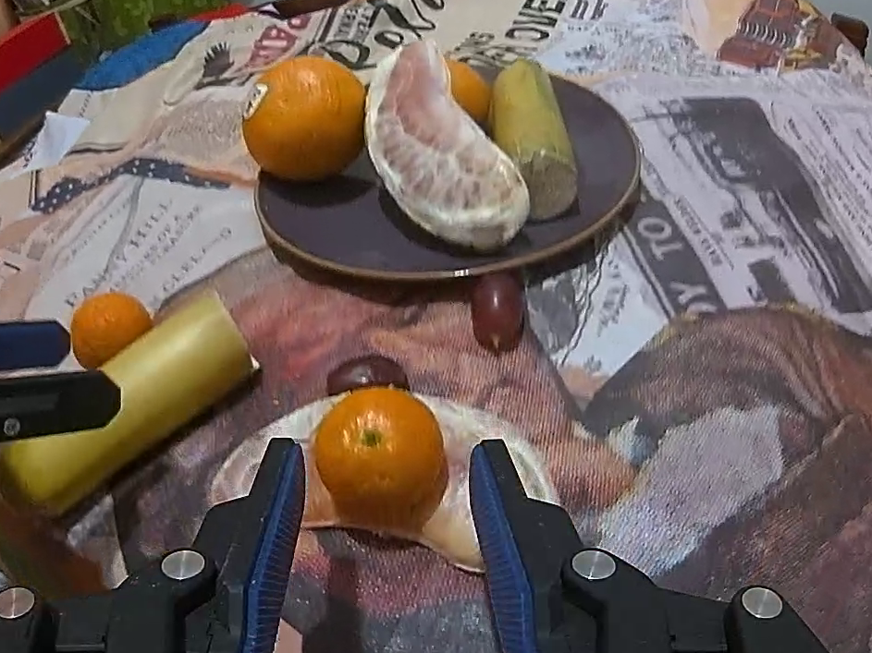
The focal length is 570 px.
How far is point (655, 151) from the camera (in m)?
0.266
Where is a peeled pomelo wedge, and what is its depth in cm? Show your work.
Pixel: (447, 175)
Endpoints: (388, 189), (481, 128)
Apparent span = sqrt((481 - 388)^2 + (189 - 128)^2) = 111 px
Physical span ≈ 4.8 cm
Distance = focal length * physical span / apparent span = 570 * 4.8 / 111 = 24.6 cm
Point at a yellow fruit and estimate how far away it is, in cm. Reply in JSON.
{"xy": [303, 114], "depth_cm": 25.6}
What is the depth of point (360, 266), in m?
0.232
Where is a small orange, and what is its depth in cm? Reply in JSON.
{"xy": [380, 447], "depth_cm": 13.8}
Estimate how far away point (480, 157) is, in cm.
22.7
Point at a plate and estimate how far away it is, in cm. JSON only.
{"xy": [344, 225], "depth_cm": 26.7}
